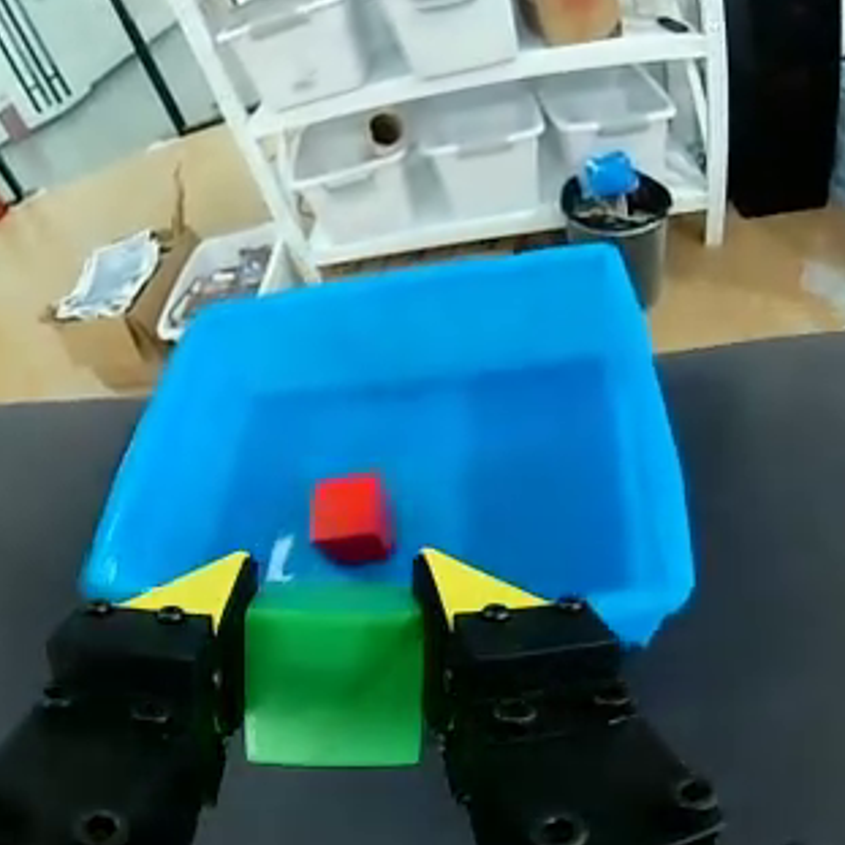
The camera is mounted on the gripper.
Question: How far off is the green cube at [332, 669] from whoever took this picture? A rough figure will do.
Answer: ~9 cm

Question: width of the red cube at [351, 512]? A rough figure will do.
Answer: ~3 cm

Question: Where along the depth axis is the red cube at [351, 512], counting from the camera? A rough figure will do.
Answer: ~24 cm

Question: How far is the box from me, looking through this camera? A rough figure will do.
Answer: ~26 cm

Question: Estimate, in the real 3D scene, the distance from the red cube at [351, 512] to the box at [582, 425]. A rough figure will do.
Answer: ~12 cm

